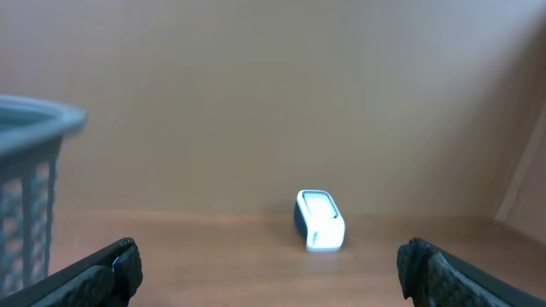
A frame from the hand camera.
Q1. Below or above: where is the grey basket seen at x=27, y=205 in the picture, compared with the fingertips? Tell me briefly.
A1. In the picture, the grey basket seen at x=27, y=205 is above the fingertips.

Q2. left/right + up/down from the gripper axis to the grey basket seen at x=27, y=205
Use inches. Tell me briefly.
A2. Go 8.0 inches to the left and 2.5 inches down.

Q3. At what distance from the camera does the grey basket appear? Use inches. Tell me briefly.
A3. Maybe 8.9 inches.

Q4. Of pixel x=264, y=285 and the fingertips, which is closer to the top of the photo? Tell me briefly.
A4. The fingertips are nearer the top of the photo than pixel x=264, y=285.

